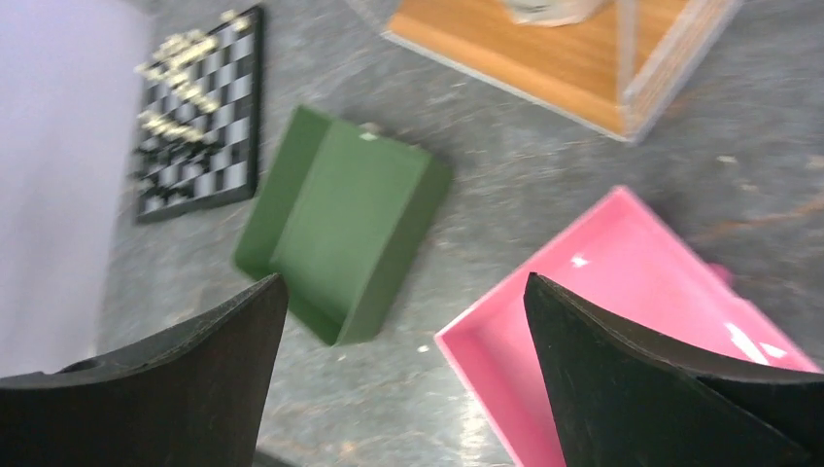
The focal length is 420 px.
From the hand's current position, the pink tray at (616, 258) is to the right.
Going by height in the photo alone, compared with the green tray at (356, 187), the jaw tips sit lower.
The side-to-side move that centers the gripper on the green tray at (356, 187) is 0.056 meters left.
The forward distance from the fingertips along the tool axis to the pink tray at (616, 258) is 0.108 meters.
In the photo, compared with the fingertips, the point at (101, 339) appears lower.
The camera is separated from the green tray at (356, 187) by 0.468 meters.
